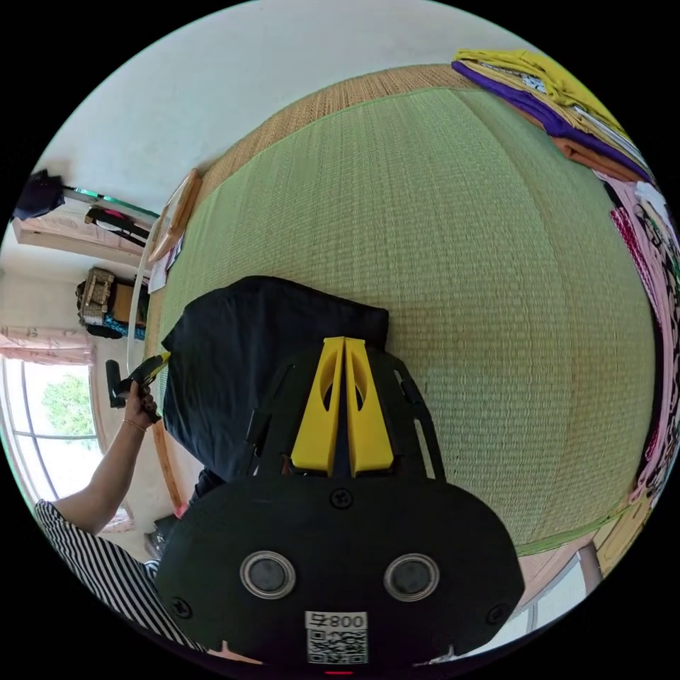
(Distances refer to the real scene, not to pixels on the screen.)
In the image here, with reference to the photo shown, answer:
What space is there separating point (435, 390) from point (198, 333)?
18.69 inches

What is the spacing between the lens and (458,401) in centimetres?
16.8

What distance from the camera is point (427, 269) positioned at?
0.19 metres

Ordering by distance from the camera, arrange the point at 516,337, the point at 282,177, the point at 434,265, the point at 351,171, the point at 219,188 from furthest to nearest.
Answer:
the point at 219,188, the point at 282,177, the point at 351,171, the point at 434,265, the point at 516,337

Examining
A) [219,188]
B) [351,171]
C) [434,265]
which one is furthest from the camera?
[219,188]

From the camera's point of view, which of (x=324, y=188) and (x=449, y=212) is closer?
(x=449, y=212)

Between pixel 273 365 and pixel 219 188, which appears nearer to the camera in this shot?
pixel 273 365

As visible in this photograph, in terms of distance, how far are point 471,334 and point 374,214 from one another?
18.5cm

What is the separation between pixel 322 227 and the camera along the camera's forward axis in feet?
0.84

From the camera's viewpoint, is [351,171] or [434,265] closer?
[434,265]

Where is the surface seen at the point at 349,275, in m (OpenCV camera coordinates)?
(0.008, -0.083, 0.233)

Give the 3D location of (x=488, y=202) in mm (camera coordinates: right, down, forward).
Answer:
(170, -164, 157)

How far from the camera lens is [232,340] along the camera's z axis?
1.039ft

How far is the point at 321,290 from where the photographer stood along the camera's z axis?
0.25m

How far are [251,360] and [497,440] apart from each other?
333 mm

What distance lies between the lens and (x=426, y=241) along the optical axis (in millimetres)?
193

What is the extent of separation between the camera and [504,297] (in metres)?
0.15

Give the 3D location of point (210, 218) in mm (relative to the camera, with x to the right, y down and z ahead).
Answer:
(-401, -379, 449)

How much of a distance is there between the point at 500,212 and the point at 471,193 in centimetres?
4.2

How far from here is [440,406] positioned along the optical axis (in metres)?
0.17

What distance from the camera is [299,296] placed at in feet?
0.83

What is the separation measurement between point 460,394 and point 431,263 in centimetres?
13.7

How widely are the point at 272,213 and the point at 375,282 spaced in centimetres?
26.3
